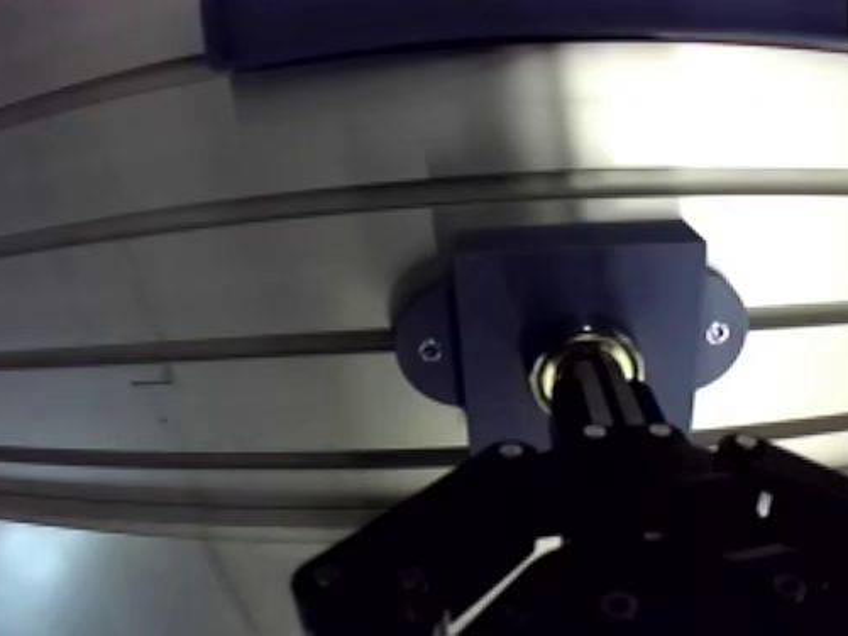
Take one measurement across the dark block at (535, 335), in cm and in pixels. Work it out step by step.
Actual size ≈ 11.9 cm
Endpoints: (394, 346), (747, 320)
Apparent size = √((747 − 394)² + (346 − 320)²) = 354 px
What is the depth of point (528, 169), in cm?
19.7
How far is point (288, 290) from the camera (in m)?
0.214
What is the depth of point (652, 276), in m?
0.187
